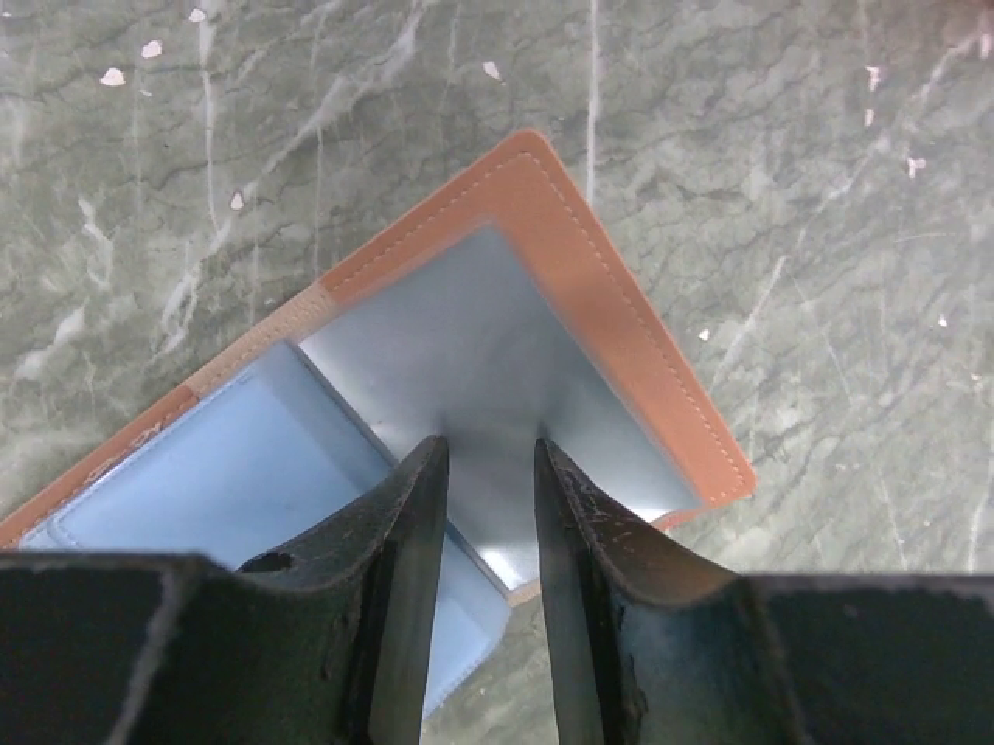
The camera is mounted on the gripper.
**Distance, please: fingertips to the card holder seen at (609, 320). Answer in cm. Round it. Say it as you would aloud.**
Four centimetres

**Advance the TCP 3 centimetres along its approach direction: would it remain short of the grey card seen at (466, 357)? Yes or no?**
No

**Please check if the fingers are aligned to the grey card seen at (466, 357) within 3.3 centimetres. Yes or no?**
Yes

